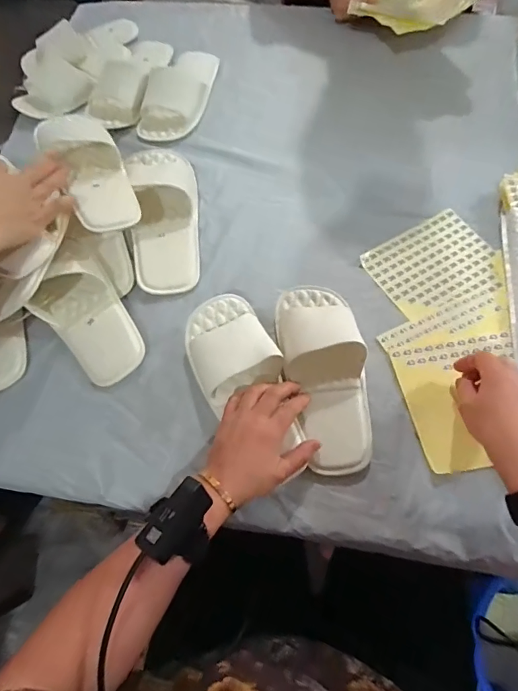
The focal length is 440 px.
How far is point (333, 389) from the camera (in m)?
0.493
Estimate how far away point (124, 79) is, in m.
0.739
